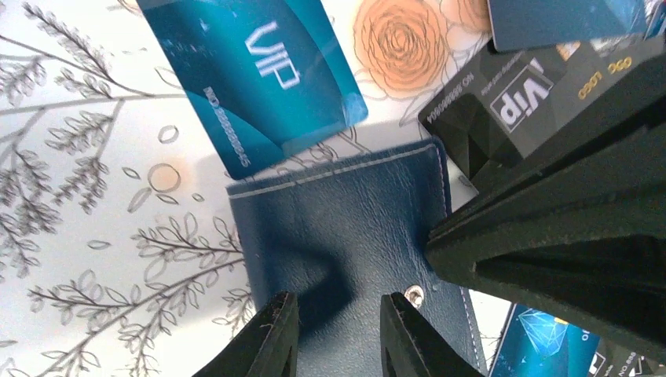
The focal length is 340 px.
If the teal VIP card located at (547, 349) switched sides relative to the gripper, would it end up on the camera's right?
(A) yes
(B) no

(B) no

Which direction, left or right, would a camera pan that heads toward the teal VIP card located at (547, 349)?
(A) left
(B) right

(B) right

